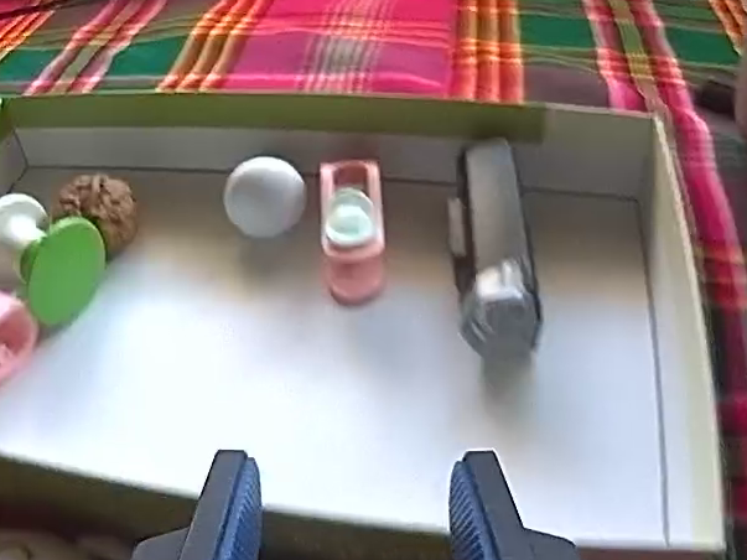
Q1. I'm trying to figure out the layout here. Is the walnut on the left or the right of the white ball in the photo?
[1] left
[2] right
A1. 1

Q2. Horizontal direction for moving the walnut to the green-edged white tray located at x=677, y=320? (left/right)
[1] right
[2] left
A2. 1

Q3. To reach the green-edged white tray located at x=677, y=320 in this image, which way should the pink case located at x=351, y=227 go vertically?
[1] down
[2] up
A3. 1

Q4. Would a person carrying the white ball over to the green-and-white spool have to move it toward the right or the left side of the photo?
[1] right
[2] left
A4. 2

